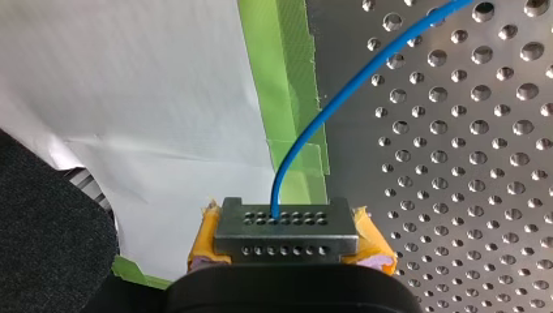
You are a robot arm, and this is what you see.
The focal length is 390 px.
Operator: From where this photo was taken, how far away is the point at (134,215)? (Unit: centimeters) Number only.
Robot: 45.4
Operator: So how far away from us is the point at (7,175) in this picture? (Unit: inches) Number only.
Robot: 16.8
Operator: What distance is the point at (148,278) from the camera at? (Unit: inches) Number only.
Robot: 20.4
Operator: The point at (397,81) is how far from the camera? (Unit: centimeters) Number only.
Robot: 21.1
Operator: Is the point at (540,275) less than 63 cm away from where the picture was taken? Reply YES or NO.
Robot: YES.
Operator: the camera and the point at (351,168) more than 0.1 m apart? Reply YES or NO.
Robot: YES.
